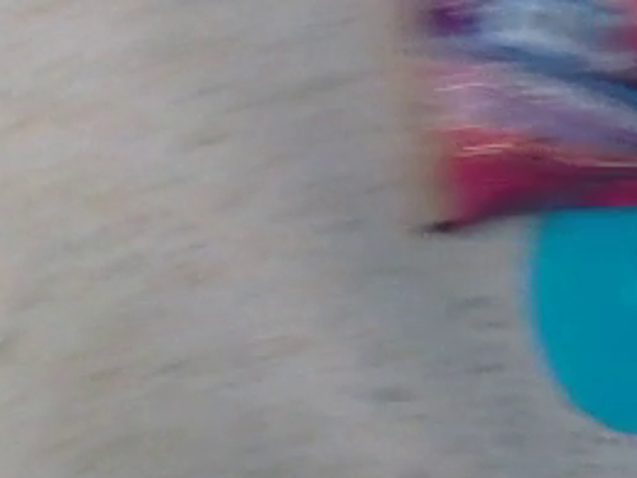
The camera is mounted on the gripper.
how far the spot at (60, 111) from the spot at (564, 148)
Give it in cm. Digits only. 11.1
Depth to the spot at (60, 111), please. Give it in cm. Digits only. 19.2
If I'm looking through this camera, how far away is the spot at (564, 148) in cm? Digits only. 22.0
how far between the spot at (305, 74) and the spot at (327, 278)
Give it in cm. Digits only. 4.6
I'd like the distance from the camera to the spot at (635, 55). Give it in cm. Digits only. 22.5
